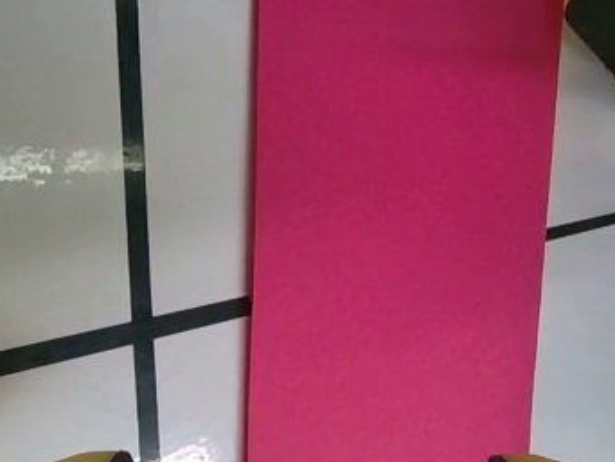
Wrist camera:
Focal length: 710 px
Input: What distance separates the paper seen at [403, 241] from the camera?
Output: 6.4 in
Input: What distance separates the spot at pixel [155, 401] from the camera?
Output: 4.9 in
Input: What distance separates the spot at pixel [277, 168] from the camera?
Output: 5.4 in
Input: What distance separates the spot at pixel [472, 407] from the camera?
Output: 7.5 in
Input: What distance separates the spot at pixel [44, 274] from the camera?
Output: 4.3 in
